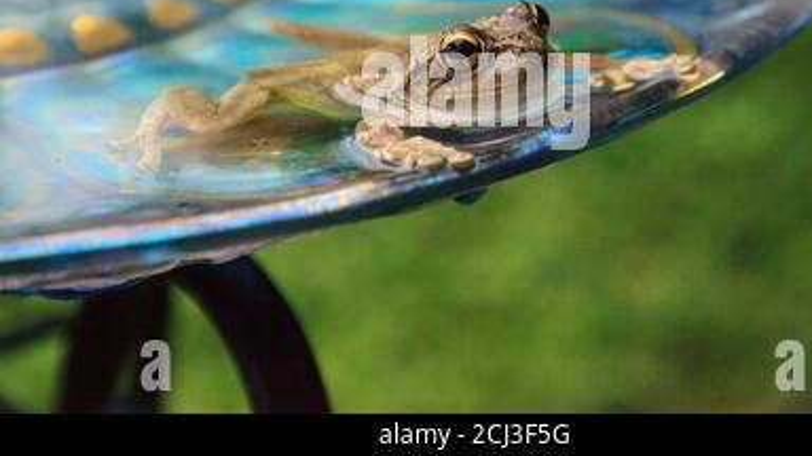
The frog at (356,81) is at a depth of 36.6 centimeters.
